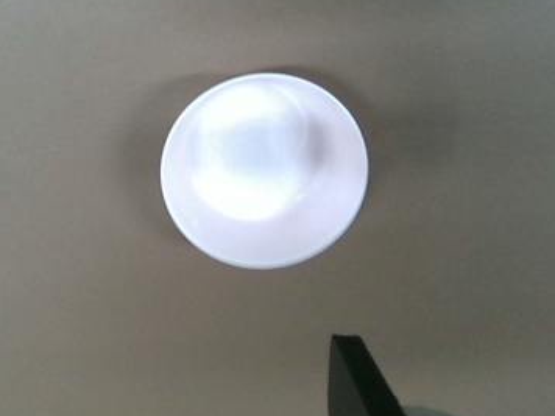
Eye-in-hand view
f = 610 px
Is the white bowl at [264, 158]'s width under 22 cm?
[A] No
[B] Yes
B
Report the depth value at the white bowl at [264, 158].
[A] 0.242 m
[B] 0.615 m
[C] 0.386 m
C
